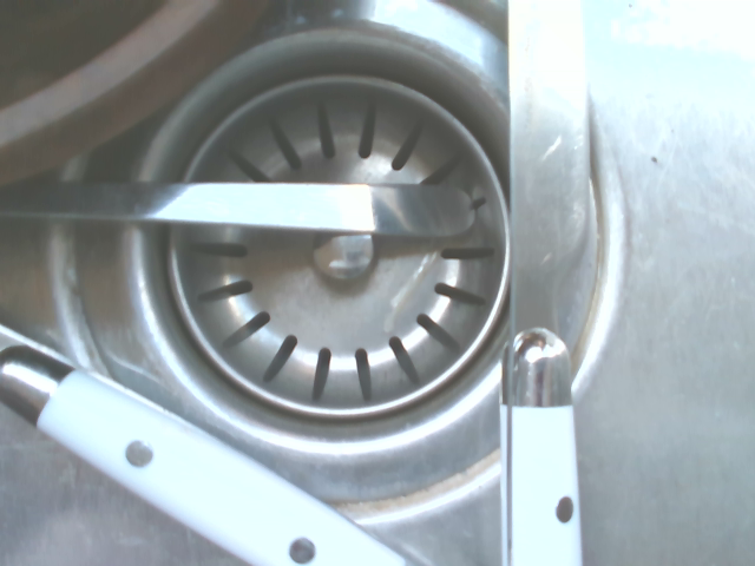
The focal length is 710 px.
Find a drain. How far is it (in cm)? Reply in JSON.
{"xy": [342, 324], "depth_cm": 17.6}
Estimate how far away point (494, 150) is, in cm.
16.2
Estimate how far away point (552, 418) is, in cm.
13.3
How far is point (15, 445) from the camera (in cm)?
14.6
